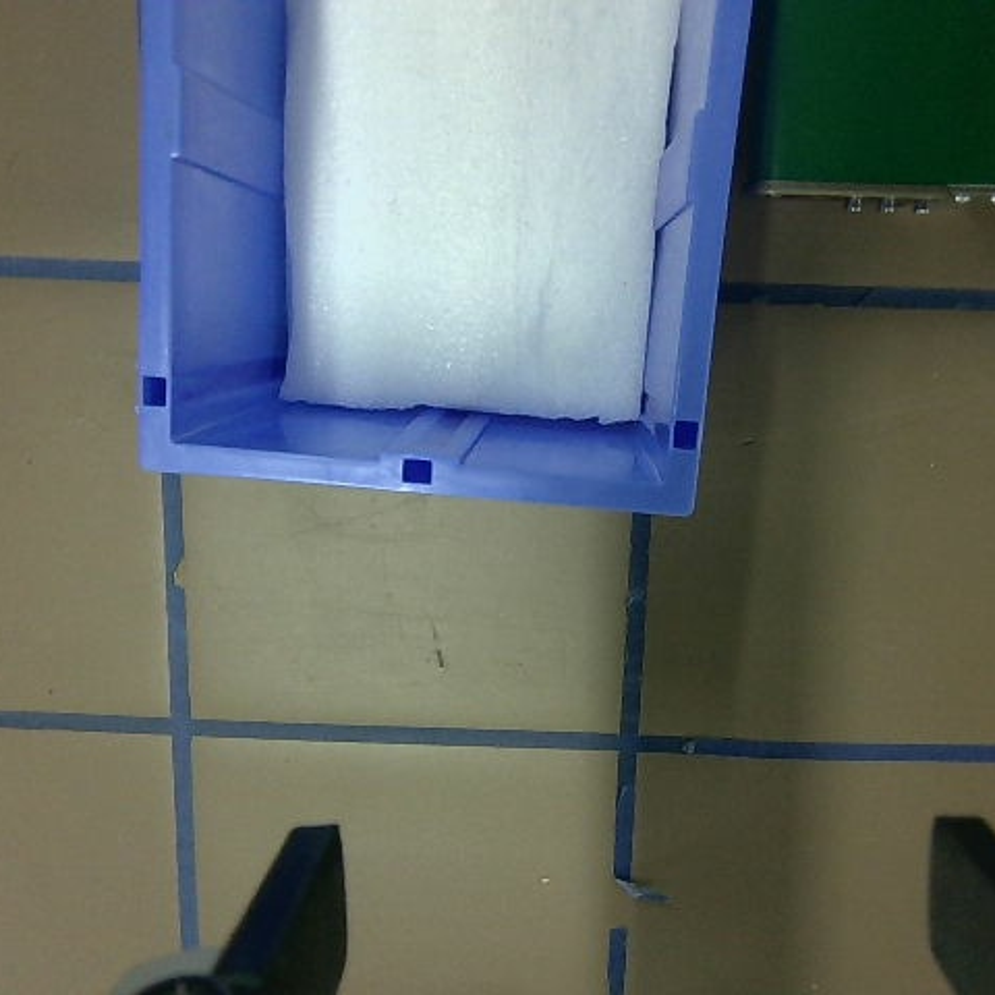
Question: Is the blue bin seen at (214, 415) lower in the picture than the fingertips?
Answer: no

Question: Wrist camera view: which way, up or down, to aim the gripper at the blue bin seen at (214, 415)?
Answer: up

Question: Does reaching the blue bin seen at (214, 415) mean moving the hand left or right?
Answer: left

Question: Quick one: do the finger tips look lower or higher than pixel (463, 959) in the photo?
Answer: higher

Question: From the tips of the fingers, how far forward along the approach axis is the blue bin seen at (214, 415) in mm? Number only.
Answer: 227

